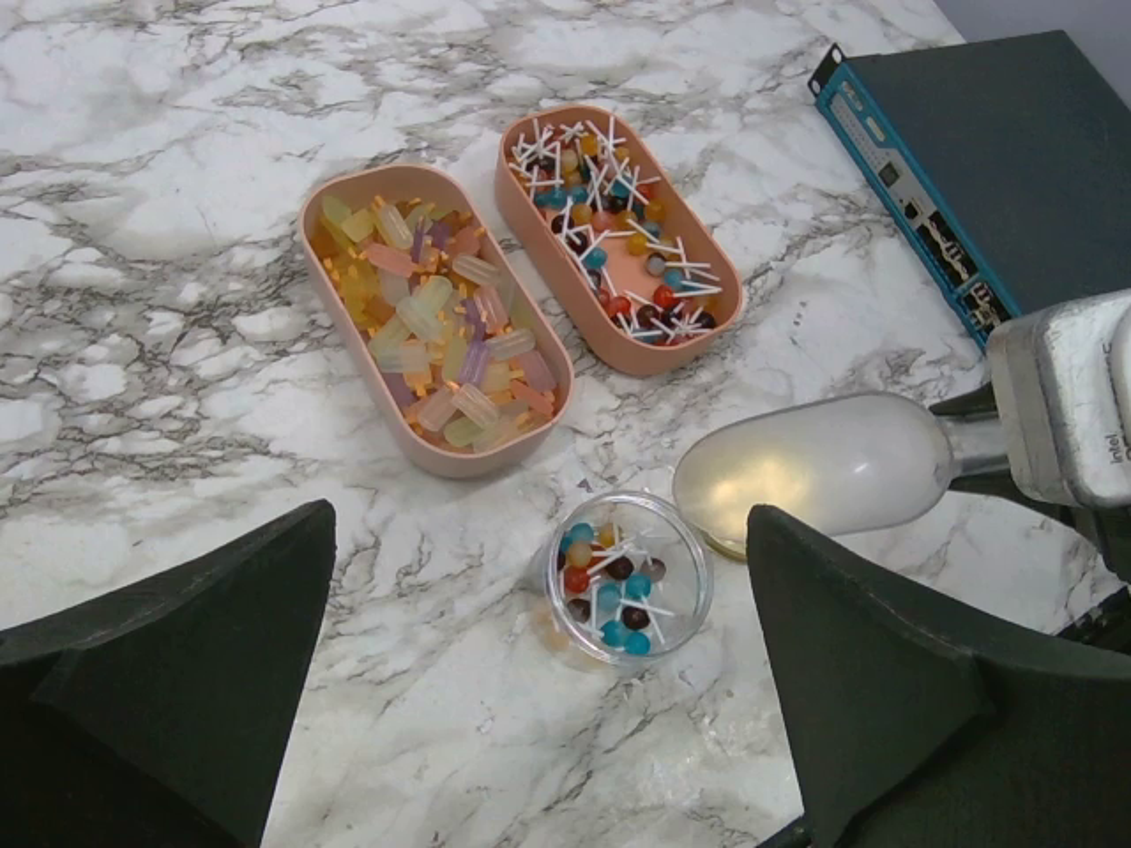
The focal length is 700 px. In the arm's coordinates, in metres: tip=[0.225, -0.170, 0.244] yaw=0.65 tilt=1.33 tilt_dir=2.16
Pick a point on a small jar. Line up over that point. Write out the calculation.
Small jar: at (622, 569)
Spot straight below the gripper: (451, 660)
Gap right in the picture ≈ 0.088 m
Gap up in the picture ≈ 0.048 m
Picture right, in the arm's axes = (cos(yaw), sin(yaw)) = (cos(0.65), sin(0.65)) = (0.796, 0.605)
Picture up, in the arm's axes = (-sin(yaw), cos(yaw)) = (-0.605, 0.796)
Move = gap right × picture right + gap up × picture up = 0.088 × (0.796, 0.605) + 0.048 × (-0.605, 0.796) = (0.041, 0.091) m
Goal = tip + move = (0.225, -0.170) + (0.041, 0.091) = (0.266, -0.079) m
Length of the move = √(0.041² + 0.091²) = 0.100 m
Lined up already (within 0.02 m)? 0.100 ≥ 0.02, so no
